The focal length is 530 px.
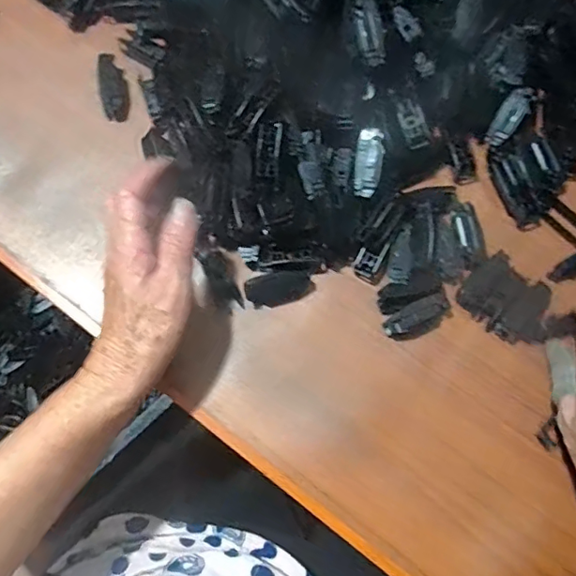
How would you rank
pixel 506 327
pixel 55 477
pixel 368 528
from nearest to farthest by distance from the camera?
1. pixel 55 477
2. pixel 368 528
3. pixel 506 327

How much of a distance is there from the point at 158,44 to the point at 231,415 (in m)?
0.306

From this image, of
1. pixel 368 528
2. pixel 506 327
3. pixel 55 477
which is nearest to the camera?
pixel 55 477

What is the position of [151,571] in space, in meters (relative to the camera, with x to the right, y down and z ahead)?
(-0.104, 0.216, 0.404)

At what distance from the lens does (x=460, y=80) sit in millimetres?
417

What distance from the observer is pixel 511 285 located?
39.0 cm

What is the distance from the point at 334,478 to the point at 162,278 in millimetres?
181

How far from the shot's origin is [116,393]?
308 millimetres

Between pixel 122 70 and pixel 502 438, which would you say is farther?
pixel 122 70

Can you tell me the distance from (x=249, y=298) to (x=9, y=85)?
0.891ft

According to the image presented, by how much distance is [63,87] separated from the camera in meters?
0.437

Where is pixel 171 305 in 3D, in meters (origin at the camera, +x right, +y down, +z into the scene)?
(-0.069, 0.010, 0.313)

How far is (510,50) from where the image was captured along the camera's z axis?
415 millimetres

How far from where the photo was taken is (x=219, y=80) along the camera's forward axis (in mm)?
378

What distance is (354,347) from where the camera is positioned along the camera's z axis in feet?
1.286

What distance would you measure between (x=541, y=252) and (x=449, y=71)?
0.521 ft

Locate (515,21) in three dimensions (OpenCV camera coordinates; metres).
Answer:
(0.178, -0.209, 0.414)

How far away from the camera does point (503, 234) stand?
0.413 metres

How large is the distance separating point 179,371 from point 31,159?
0.681 ft

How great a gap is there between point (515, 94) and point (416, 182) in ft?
0.340

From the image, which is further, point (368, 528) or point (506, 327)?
point (506, 327)

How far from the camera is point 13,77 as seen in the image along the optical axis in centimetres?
44.0

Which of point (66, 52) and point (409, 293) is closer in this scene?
point (409, 293)
